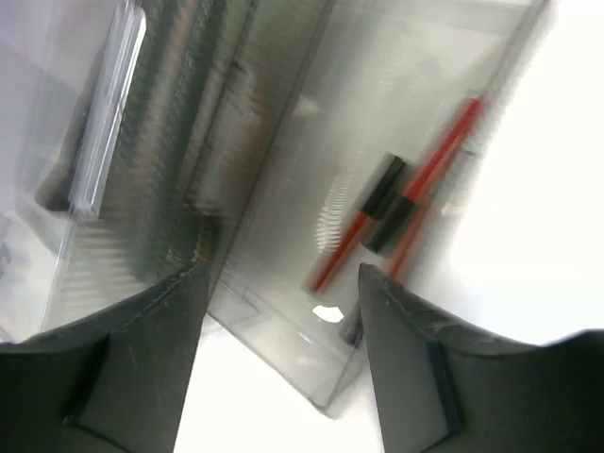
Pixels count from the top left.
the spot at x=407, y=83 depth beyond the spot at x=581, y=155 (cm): 4.5
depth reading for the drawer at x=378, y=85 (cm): 23.5
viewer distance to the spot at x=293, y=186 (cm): 27.0
